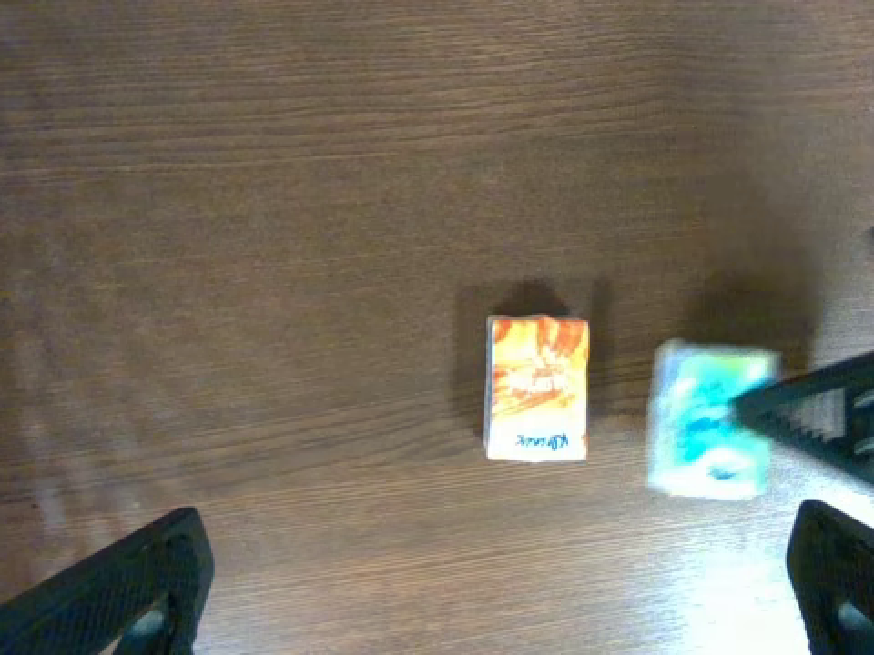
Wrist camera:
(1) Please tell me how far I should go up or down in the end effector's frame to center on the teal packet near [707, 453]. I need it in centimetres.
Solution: 12.3cm down.
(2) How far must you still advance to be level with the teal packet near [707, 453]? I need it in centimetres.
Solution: About 17.9cm.
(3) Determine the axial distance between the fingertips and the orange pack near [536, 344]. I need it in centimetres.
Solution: About 20.1cm.
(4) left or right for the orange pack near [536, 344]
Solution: Right.
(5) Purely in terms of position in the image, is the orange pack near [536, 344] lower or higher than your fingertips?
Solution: Higher.
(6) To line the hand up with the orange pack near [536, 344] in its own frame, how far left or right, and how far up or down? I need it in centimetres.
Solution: 1.6cm right; 7.0cm down.
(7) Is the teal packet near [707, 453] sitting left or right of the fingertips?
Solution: Right.
